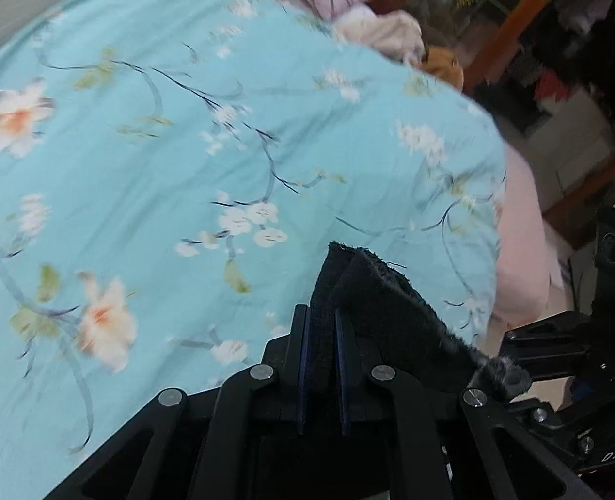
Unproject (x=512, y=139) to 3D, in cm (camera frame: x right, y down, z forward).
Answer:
(196.3, -104.7, 225.2)

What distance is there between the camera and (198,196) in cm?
23.6

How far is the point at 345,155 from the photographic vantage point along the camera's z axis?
303 millimetres

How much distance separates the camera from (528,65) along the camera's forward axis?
1944 mm

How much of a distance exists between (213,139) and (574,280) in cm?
275.1

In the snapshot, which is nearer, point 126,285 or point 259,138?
point 126,285

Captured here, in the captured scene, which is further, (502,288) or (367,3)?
(367,3)

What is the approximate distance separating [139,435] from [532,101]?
11.759 feet

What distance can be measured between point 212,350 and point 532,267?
1.29 meters

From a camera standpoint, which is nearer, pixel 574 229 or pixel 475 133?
pixel 475 133

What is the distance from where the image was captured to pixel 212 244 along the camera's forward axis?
0.740 feet

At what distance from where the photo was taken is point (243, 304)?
214 mm

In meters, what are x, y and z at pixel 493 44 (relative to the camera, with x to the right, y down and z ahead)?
(1.113, -1.237, 1.233)

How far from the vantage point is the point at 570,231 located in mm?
1892

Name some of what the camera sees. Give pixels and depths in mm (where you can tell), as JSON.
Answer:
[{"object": "turquoise floral bedspread", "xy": [159, 154], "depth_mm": 235}, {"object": "black pants", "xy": [391, 305], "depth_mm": 120}, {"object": "wooden wardrobe", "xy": [595, 57]}]

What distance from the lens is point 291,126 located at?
0.29 m

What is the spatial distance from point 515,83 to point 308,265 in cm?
333.4

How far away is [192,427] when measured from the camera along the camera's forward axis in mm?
65
